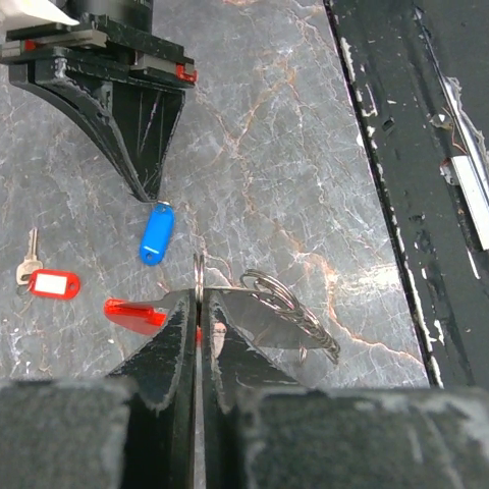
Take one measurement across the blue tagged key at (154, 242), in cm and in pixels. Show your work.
Physical span ≈ 5.0 cm
Edges: (147, 264), (167, 204)
Span in pixels = √((167 − 147)² + (264 − 204)²) = 63 px
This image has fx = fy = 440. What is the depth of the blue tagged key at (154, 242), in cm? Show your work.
Depth = focal length × physical span ÷ span in pixels = 440 × 5.0 ÷ 63 = 34.9 cm
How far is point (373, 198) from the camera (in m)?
0.31
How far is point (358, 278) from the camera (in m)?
0.30
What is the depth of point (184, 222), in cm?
35.1
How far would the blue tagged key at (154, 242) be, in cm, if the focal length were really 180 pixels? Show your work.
Depth = focal length × physical span ÷ span in pixels = 180 × 5.0 ÷ 63 = 14.3 cm
